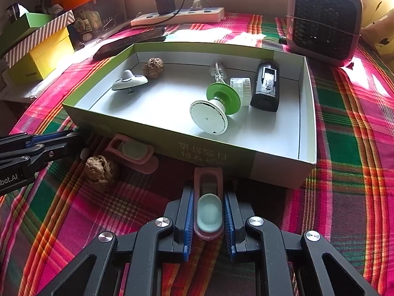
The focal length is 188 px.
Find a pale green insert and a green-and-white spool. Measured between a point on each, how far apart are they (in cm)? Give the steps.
Pale green insert: pixel (208, 205), depth ≈ 10.4 cm
Green-and-white spool: pixel (217, 108), depth ≈ 13.5 cm
Difference across the image ≈ 6.1 cm
Depth difference = 13.5 − 10.4 = 3.1 cm
Straight-line distance = √(difference across the image² + depth difference²) = √(6.1² + 3.1²) = 6.8 cm
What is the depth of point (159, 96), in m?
0.20
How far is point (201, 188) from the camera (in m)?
0.11
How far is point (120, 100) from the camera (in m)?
0.21
